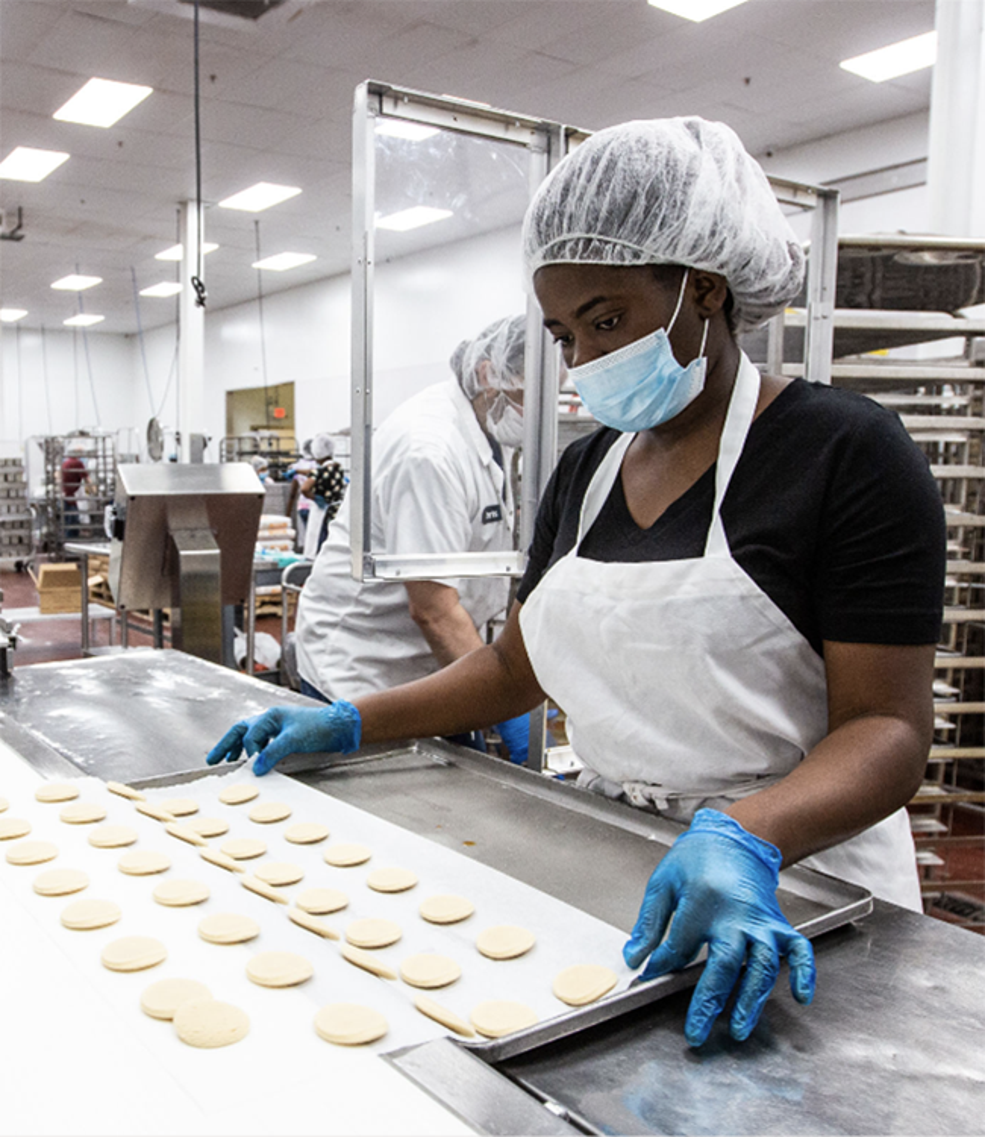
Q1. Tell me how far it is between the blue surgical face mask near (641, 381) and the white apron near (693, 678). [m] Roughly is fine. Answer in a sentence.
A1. The blue surgical face mask near (641, 381) and the white apron near (693, 678) sit about 0.3 m from each other.

